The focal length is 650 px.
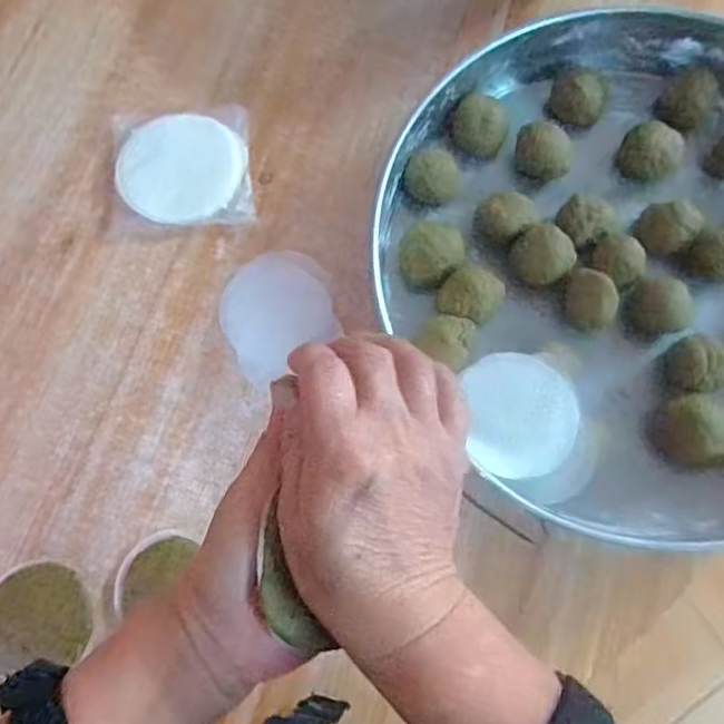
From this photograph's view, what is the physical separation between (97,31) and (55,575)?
1.636ft

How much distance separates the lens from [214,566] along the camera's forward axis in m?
0.27

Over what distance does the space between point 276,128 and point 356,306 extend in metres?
0.18

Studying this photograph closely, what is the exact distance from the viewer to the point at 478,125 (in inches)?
21.65

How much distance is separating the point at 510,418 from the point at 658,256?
20.8 centimetres

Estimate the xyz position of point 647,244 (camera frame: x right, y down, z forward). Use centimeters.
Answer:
(24.5, -10.1, 55.4)

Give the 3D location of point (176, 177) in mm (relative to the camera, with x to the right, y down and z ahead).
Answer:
(-164, -163, 570)

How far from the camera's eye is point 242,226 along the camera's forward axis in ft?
1.85

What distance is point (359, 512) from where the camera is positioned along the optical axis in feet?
0.78

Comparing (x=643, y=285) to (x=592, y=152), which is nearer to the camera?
(x=643, y=285)

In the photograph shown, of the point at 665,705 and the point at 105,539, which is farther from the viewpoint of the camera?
the point at 665,705

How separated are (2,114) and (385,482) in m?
0.57

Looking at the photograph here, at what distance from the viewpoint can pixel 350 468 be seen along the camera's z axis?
0.783 ft

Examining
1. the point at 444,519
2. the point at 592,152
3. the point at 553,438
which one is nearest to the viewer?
the point at 444,519

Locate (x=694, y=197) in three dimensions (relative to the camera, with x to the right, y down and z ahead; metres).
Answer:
(0.291, -0.144, 0.565)

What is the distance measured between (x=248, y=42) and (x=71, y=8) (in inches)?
7.14

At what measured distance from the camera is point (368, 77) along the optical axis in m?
0.61

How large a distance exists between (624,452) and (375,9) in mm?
472

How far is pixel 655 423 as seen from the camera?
1.699 feet

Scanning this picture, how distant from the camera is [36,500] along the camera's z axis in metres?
0.51

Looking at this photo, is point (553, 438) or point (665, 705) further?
point (665, 705)

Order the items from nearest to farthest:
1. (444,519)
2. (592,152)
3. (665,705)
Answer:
(444,519)
(592,152)
(665,705)

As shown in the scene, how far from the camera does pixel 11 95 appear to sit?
60.7 cm
